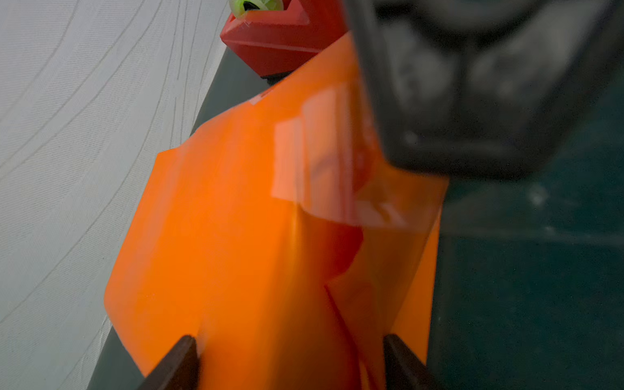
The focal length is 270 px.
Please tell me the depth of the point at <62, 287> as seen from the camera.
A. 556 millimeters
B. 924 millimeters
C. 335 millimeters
C.
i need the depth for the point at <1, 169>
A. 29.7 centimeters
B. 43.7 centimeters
A.
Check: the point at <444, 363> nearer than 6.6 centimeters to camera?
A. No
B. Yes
A.
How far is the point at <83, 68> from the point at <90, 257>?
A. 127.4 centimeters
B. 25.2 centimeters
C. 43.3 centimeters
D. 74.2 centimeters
B.
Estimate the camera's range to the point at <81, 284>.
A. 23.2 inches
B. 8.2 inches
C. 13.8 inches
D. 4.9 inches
C.
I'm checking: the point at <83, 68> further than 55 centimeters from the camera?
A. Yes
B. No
B.
